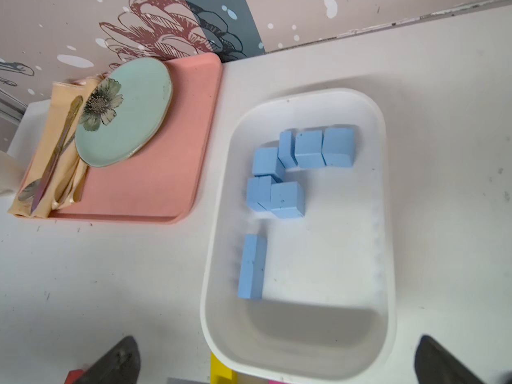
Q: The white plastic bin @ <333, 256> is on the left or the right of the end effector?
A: right
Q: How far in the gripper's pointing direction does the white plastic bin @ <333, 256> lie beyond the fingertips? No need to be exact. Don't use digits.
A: one hundred sixty-six millimetres
